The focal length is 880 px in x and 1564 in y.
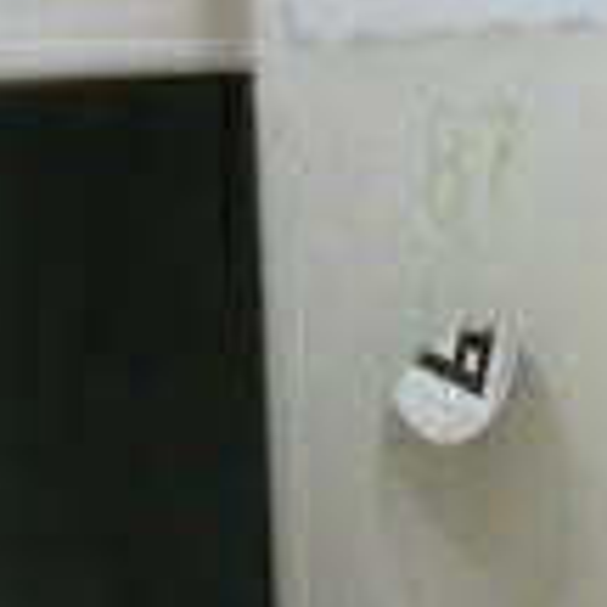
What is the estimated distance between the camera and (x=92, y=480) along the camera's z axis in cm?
22.1

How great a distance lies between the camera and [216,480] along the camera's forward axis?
21.9cm

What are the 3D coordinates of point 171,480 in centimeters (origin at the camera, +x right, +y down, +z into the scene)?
(-3.2, 2.4, 22.0)

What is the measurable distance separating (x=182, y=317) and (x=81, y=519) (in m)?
0.038

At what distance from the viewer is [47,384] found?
0.220 meters

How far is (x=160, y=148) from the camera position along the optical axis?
0.694 feet

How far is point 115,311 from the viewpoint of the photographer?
216 mm

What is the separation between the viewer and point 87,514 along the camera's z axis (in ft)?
0.730

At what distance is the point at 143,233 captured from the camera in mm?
214

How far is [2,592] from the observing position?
0.226 meters

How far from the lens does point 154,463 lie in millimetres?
220

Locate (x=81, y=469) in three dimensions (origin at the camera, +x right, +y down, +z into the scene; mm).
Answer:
(-53, 23, 221)

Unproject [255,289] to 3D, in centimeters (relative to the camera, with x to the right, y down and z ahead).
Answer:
(-1.1, -0.2, 21.3)
